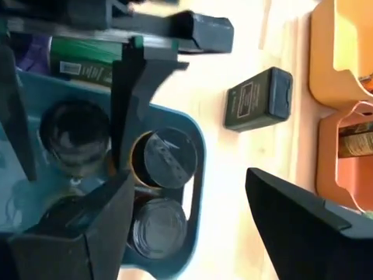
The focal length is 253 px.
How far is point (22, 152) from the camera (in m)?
0.131
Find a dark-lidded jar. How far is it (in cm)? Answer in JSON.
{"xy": [75, 135], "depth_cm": 16.3}
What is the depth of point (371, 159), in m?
0.405
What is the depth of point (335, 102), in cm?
39.0
